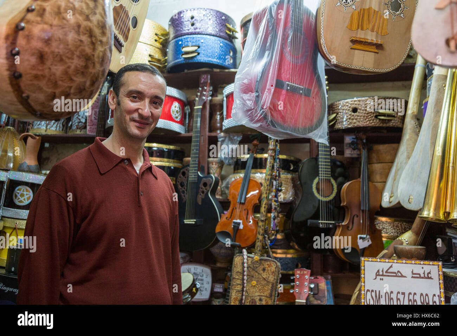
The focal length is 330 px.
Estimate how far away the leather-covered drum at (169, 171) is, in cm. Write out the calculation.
Opposite edges: (150, 161), (175, 183)
True size: about 29.9 cm
Apparent size = sqrt((175 - 150)^2 + (183 - 161)^2) = 33 px
Distance from the camera = focal length * true size / apparent size = 330 * 29.9 / 33 = 299.0 cm
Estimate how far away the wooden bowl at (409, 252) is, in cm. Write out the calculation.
Opposite edges: (394, 251), (426, 253)
True size: about 13.5 cm
Apparent size = sqrt((426 - 394)^2 + (253 - 251)^2) = 32 px
Distance from the camera = focal length * true size / apparent size = 330 * 13.5 / 32 = 139.2 cm
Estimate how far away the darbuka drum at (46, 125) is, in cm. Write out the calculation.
Opposite edges: (30, 129), (66, 125)
True size: about 34.9 cm
Apparent size = sqrt((66 - 30)^2 + (129 - 125)^2) = 36 px
Distance from the camera = focal length * true size / apparent size = 330 * 34.9 / 36 = 319.9 cm
